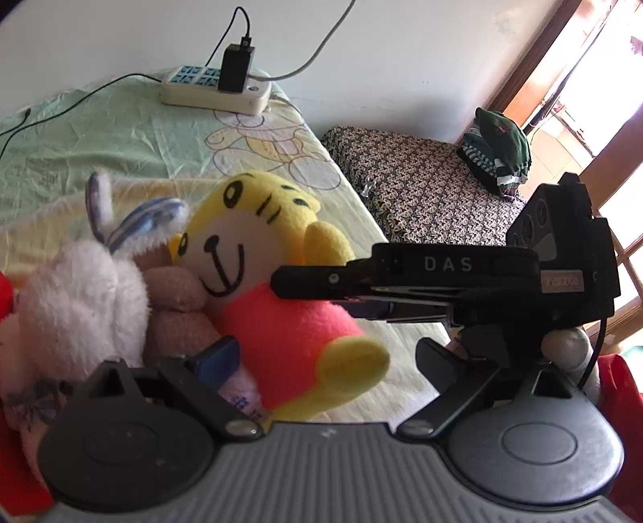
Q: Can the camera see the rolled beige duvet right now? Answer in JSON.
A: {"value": false}
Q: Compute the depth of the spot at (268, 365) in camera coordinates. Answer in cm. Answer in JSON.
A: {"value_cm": 13.7}
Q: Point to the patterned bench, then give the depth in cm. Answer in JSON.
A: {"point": [422, 193], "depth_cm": 66.3}
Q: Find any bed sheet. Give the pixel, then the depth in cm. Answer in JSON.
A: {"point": [120, 141], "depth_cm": 27.9}
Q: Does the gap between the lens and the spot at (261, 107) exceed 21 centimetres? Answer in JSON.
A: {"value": true}
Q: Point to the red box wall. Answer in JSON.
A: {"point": null}
